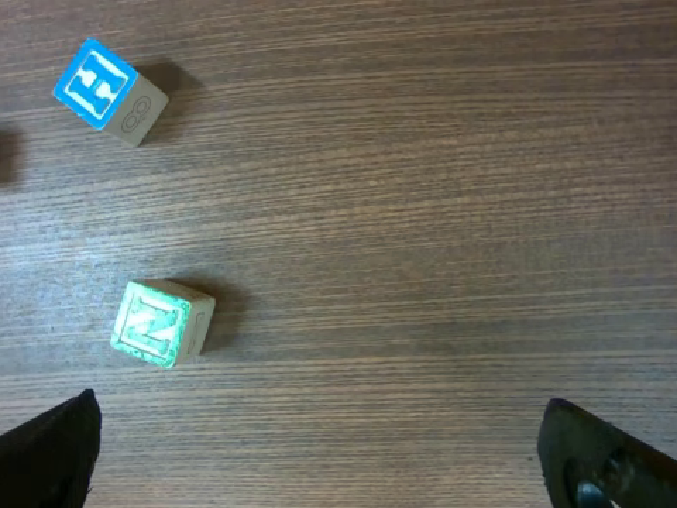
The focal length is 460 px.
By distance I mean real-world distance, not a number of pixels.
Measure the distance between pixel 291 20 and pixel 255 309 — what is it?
0.137m

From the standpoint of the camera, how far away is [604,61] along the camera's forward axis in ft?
0.659

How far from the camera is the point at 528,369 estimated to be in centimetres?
20.2

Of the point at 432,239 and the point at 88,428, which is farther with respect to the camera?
the point at 432,239

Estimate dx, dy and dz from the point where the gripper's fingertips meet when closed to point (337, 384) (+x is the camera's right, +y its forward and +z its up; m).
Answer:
(0.004, 0.114, -0.025)

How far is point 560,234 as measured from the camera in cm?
20.1

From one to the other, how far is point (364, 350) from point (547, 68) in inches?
5.85

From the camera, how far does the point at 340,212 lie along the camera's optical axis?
0.210 metres

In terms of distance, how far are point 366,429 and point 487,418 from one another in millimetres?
53

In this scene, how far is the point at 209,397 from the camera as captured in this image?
213 mm

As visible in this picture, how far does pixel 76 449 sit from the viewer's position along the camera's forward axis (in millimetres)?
85

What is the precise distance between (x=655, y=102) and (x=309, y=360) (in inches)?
7.37

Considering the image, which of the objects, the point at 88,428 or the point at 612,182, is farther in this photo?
the point at 612,182

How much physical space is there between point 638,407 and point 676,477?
160 mm

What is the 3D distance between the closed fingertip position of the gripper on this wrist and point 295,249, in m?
0.123

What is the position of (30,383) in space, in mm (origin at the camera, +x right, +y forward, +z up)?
(-154, 221, -65)

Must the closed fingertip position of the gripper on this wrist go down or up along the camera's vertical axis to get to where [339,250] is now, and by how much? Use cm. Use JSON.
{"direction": "up", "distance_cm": 3.6}

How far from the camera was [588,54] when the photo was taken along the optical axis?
0.201 m

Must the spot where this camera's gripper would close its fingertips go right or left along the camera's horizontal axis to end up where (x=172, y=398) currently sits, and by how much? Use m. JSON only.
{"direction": "left", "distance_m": 0.075}

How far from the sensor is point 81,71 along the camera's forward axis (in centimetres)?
18.8

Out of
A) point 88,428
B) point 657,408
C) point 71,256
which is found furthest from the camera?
point 71,256

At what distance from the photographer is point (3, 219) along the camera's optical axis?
0.734 feet

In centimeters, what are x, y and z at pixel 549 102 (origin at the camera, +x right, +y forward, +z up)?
(9.2, 20.3, 6.6)

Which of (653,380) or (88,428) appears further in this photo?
(653,380)

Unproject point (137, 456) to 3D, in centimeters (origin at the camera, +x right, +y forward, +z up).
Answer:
(-9.7, 21.6, -9.8)

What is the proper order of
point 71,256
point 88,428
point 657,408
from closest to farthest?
point 88,428 → point 657,408 → point 71,256

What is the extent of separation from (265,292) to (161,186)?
0.072 m
